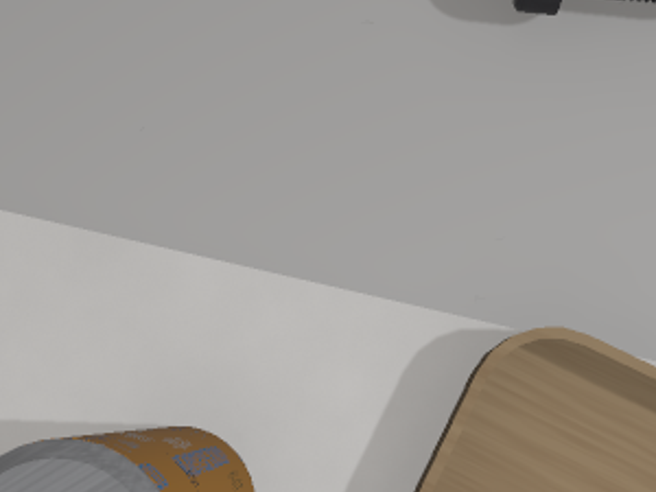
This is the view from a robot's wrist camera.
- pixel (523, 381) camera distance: 321 mm
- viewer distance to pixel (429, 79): 346 mm
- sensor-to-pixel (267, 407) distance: 327 mm
